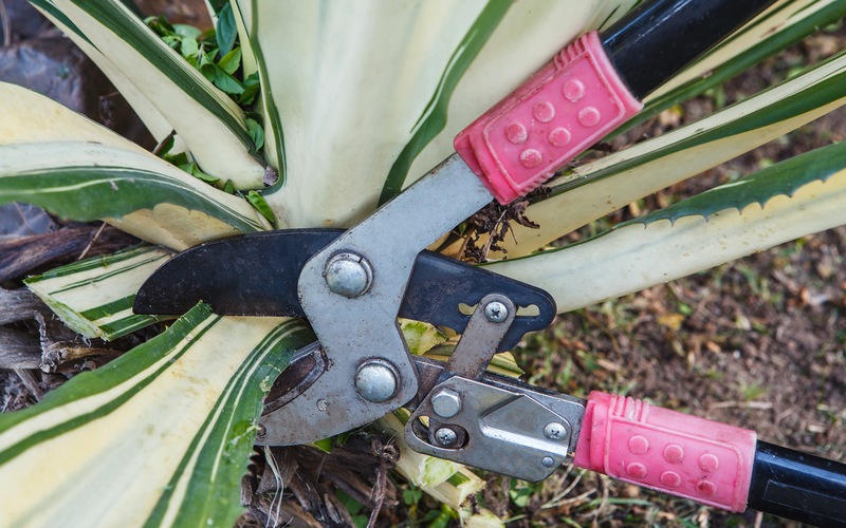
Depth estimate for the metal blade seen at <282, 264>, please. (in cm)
48.6

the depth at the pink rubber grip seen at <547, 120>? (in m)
0.453

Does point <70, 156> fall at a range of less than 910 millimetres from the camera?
yep

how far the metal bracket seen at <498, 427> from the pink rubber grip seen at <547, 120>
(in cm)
12.7

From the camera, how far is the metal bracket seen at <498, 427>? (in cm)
49.2

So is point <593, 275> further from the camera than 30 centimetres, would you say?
yep

